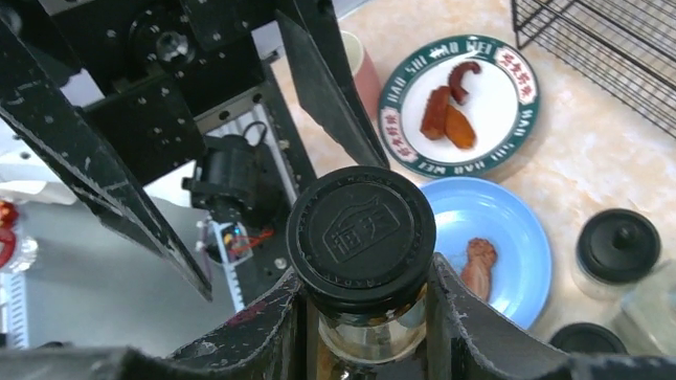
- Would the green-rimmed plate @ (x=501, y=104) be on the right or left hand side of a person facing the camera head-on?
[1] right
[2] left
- 2
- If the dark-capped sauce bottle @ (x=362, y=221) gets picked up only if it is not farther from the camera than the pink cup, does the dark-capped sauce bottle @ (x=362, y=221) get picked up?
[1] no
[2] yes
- 2
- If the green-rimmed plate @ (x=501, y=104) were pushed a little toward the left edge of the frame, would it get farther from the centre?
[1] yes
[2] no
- 2
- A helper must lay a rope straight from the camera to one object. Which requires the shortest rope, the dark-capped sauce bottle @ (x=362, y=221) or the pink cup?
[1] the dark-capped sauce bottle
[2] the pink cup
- 1
